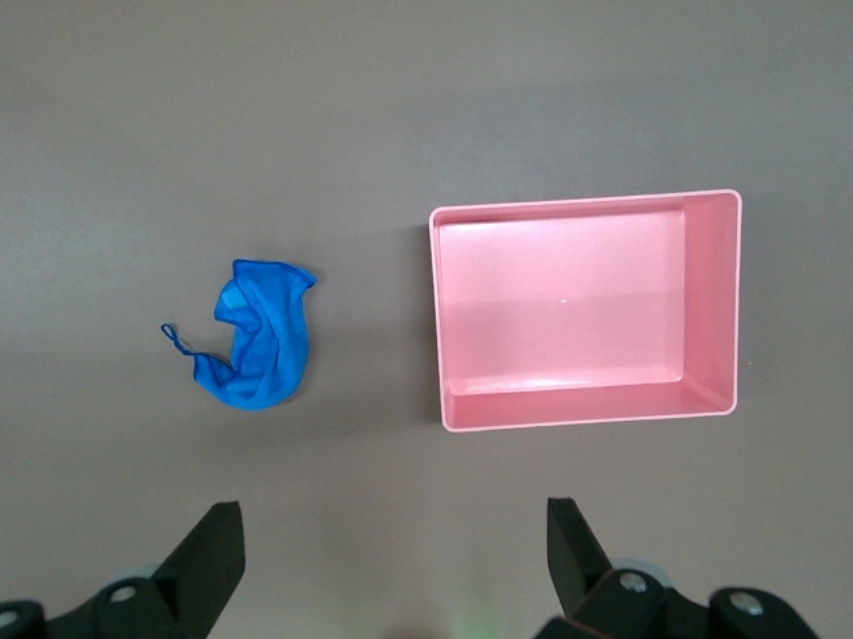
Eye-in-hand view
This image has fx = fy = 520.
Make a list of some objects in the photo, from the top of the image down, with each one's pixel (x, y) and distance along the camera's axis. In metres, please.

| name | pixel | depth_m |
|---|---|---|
| blue drawstring pouch | [263, 301] | 0.611 |
| pink plastic bin | [625, 308] | 0.634 |

